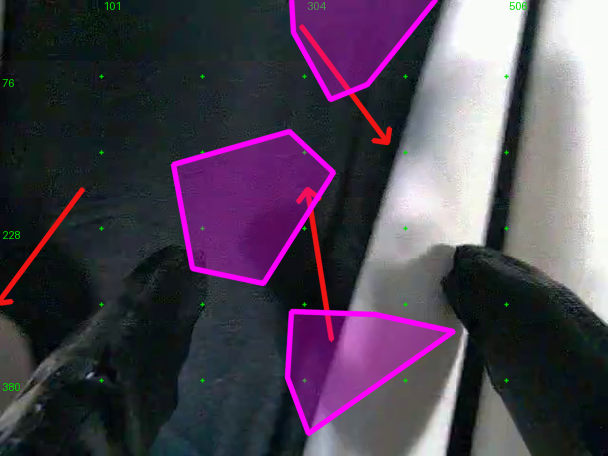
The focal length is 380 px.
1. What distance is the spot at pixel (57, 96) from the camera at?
Roughly 18 cm.
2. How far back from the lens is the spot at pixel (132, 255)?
It's 16 cm away.
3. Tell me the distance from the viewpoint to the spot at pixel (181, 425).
I'd estimate 14 cm.
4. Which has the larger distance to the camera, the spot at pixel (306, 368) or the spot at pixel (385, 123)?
The spot at pixel (385, 123) is further.
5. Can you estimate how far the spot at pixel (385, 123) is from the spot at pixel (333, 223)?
roughly 5 cm
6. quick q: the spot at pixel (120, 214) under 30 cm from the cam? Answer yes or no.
Yes.
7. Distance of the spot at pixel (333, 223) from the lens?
It's roughly 16 cm from the lens.
